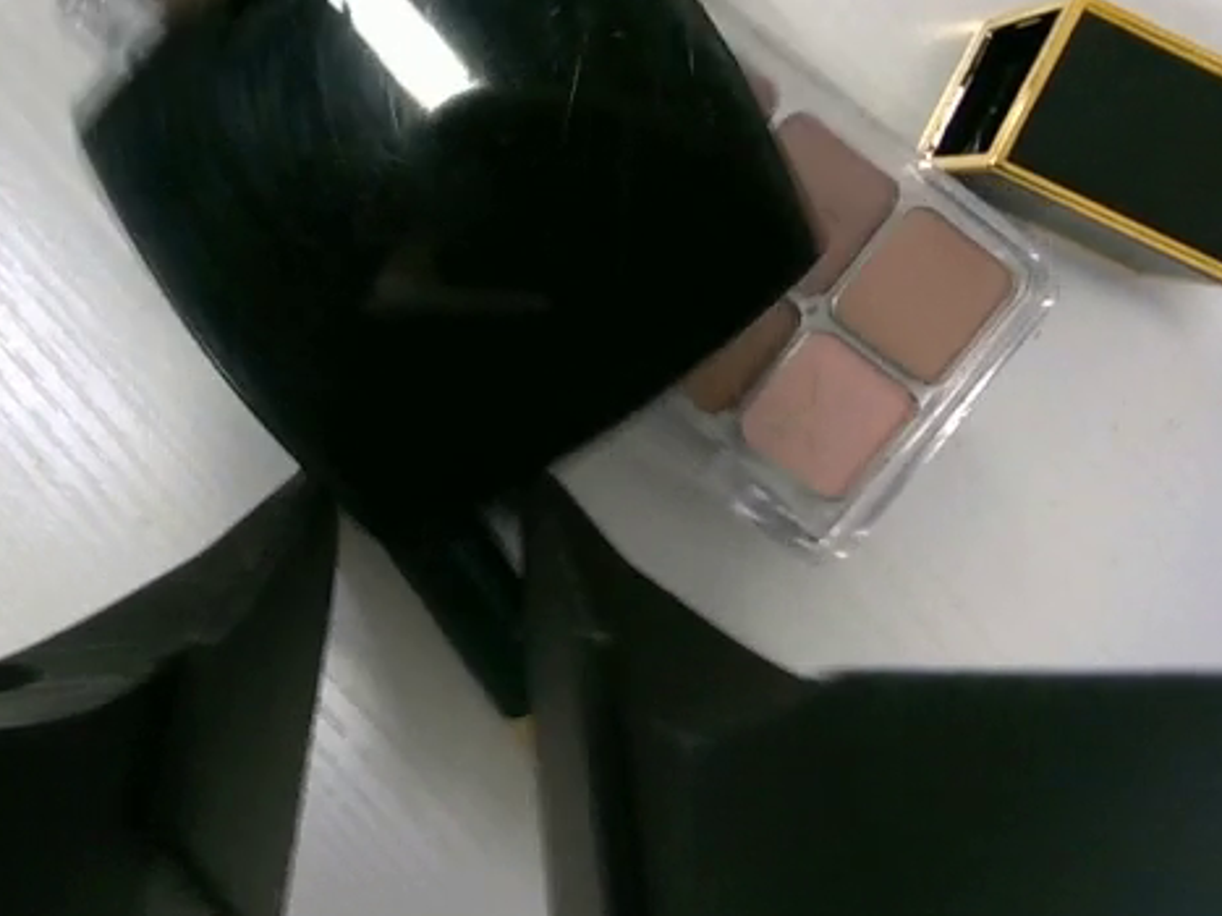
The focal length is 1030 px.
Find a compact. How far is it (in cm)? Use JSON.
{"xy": [443, 134], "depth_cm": 9.9}
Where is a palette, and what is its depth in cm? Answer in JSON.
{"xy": [888, 331], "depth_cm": 14.5}
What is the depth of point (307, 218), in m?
0.101
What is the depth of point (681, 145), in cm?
10.2
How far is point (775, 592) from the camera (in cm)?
15.2
